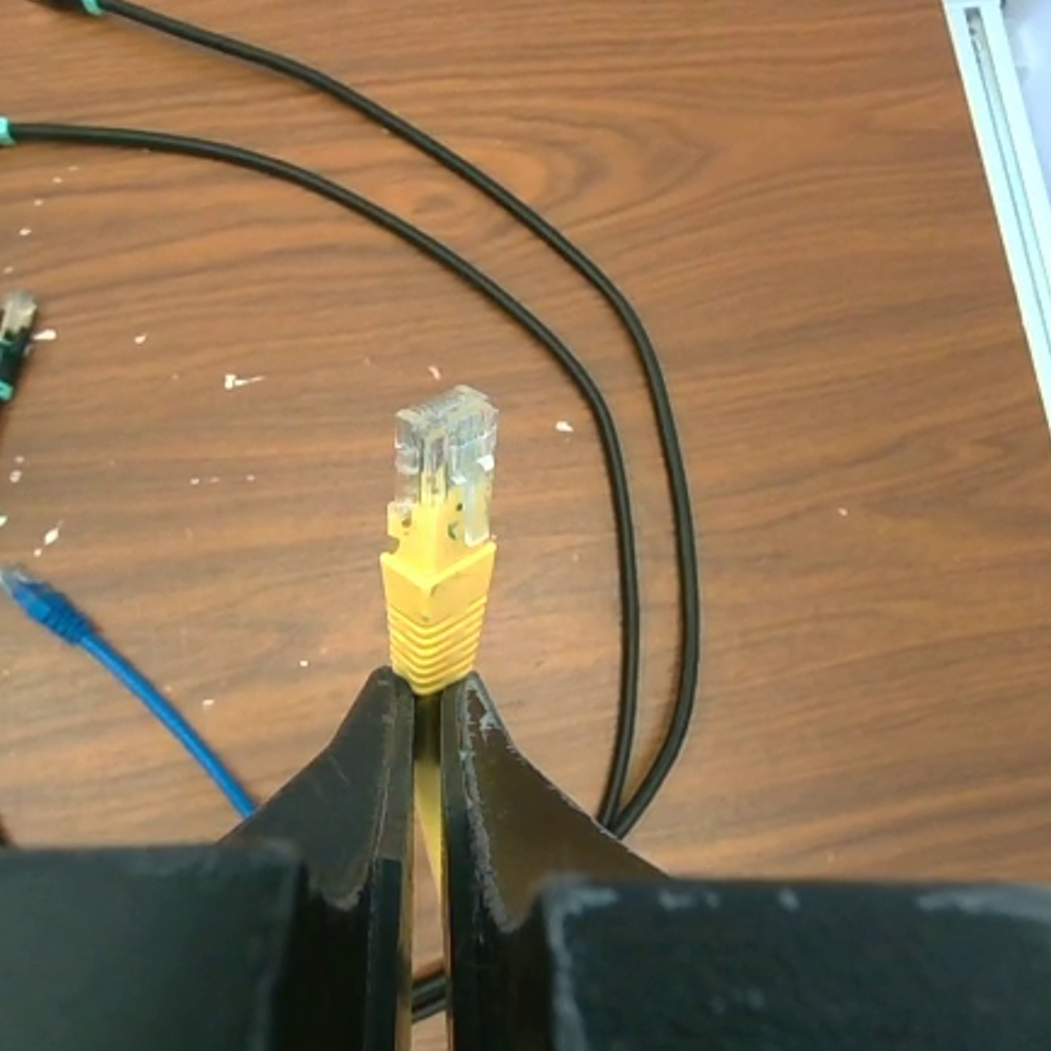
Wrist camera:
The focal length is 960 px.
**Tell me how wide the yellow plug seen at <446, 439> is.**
It measures about 0.014 m.

